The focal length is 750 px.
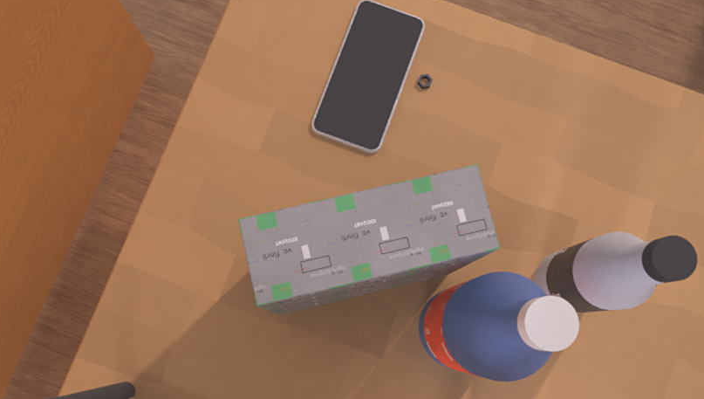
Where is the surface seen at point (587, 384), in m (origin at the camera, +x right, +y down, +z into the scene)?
(0.221, 0.173, 0.697)

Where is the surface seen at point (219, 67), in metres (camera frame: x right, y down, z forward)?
(-0.132, -0.131, 0.742)

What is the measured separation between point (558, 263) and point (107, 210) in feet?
3.071

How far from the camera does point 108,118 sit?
1292 millimetres

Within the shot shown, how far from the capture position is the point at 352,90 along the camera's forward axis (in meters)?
0.733

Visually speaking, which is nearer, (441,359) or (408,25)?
(441,359)

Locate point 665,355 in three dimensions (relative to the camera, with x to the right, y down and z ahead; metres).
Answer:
(0.297, 0.148, 0.704)

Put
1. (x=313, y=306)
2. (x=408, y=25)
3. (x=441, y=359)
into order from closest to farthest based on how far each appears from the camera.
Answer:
(x=441, y=359), (x=313, y=306), (x=408, y=25)

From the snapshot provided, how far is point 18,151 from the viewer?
1.029 metres

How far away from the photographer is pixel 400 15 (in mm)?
749

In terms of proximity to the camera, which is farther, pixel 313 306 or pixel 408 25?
pixel 408 25

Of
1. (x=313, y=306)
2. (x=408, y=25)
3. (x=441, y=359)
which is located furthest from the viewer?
(x=408, y=25)

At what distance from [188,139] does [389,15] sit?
0.235 m

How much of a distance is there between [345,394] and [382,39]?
345 millimetres

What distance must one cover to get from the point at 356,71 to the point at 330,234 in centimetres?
28.8

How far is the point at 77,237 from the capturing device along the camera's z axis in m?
1.335

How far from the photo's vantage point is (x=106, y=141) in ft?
4.336

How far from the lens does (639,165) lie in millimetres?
736

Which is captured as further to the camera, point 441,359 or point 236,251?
point 236,251

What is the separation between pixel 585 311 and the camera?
0.640 meters

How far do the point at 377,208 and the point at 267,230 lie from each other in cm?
7.4

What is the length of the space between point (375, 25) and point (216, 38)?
16.0 centimetres

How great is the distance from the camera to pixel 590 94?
74.8cm
